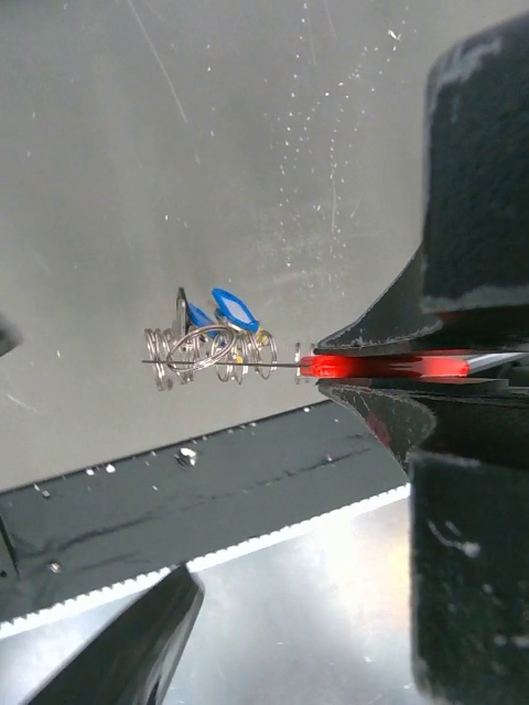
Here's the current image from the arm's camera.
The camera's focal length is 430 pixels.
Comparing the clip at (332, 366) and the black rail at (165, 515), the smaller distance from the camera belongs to the clip.
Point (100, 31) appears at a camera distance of 32.0cm.
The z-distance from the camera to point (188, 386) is 38.4cm.
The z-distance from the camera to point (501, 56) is 3.1cm.
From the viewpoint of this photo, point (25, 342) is 34.4cm away.
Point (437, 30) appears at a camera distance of 38.6cm.
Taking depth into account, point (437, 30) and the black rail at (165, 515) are 50.6cm apart.
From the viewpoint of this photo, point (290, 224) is 38.3cm away.
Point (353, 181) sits 39.0cm from the camera.
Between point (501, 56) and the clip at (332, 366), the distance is 9.6cm.
